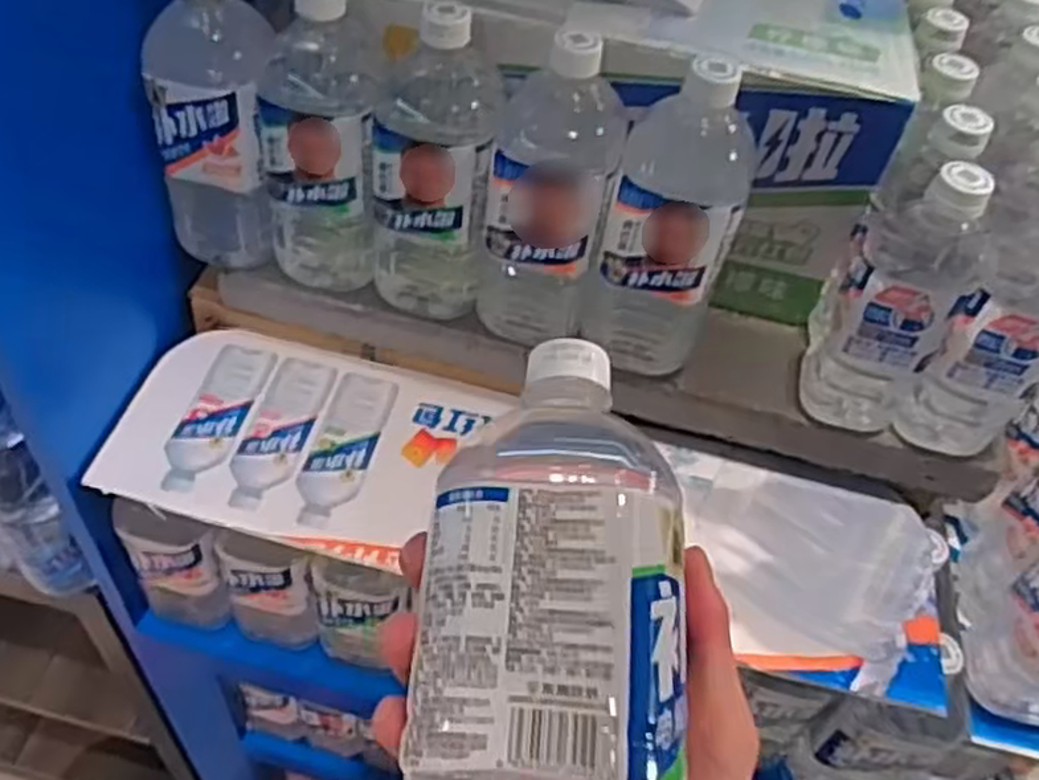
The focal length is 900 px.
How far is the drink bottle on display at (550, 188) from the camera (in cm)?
60.2
